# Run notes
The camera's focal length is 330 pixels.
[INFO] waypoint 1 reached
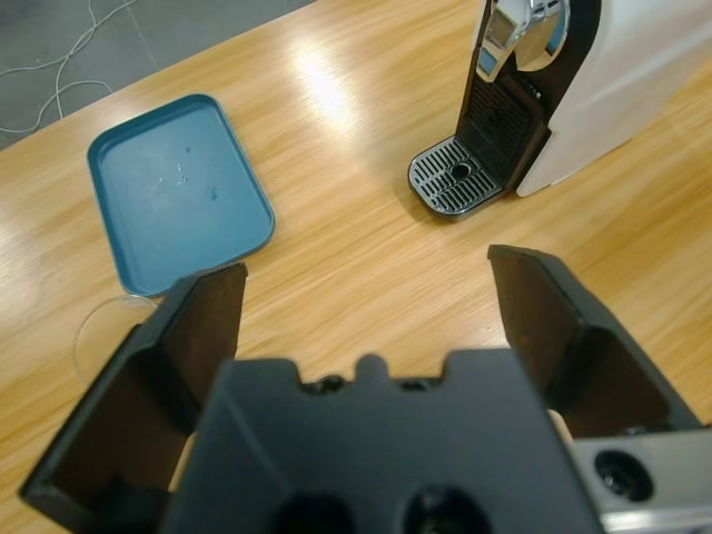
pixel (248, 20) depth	156.9 centimeters
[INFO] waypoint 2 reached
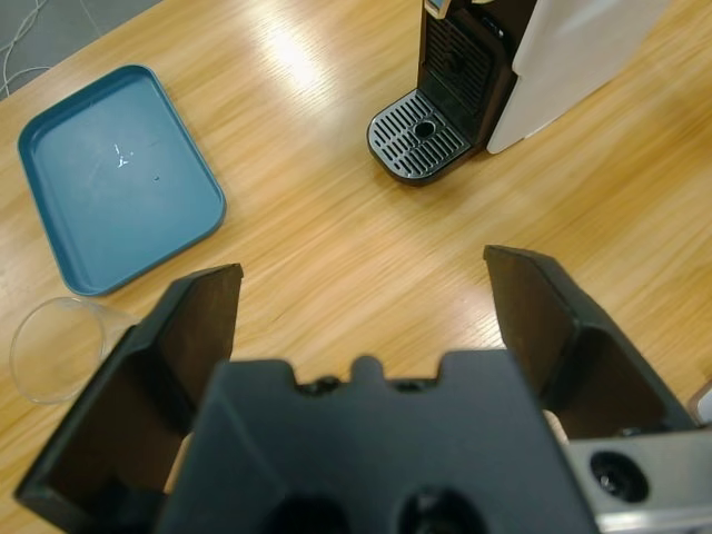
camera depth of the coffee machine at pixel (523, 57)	20.8 centimeters
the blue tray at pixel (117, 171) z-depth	34.0 centimeters
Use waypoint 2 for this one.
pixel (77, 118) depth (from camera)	35.8 centimeters
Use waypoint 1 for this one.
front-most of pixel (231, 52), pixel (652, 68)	pixel (652, 68)
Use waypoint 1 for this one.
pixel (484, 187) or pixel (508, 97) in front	pixel (508, 97)
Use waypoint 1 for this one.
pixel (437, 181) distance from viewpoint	34.1 centimeters
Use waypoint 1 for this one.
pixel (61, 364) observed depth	32.1 centimeters
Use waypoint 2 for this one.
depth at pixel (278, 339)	29.4 centimeters
